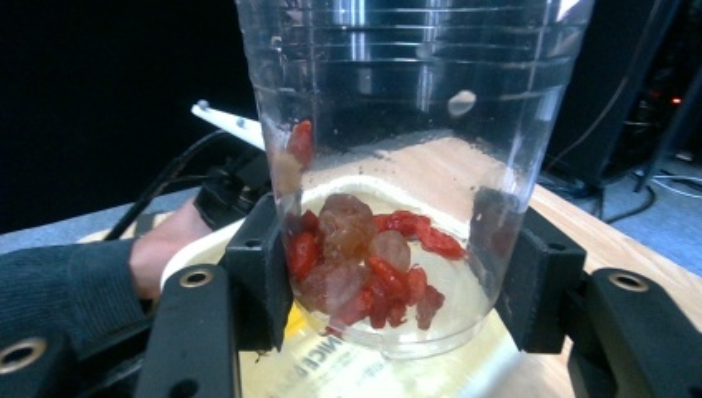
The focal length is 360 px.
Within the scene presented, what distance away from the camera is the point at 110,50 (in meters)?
0.941

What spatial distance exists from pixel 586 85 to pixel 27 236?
1931mm

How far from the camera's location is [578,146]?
4.687ft

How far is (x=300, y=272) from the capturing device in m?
0.077

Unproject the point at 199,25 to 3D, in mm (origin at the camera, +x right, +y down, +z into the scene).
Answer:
(-427, -488, 1012)

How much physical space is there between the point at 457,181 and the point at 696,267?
1.606 meters

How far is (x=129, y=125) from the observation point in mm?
1051

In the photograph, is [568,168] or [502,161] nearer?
[502,161]

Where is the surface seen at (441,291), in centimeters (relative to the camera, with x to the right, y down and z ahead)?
(1.8, 1.8, 7.1)

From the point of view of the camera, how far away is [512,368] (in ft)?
0.975

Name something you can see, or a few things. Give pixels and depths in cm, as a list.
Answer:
- cup wall (414, 68): 5.1 cm

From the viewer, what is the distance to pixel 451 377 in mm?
292

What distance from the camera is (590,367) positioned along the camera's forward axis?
0.065 meters

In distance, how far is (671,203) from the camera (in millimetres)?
1474

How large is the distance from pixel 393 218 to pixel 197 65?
3.827 feet

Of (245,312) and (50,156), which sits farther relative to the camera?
(50,156)

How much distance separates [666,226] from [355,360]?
1595 mm

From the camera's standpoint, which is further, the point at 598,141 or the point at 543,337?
the point at 598,141
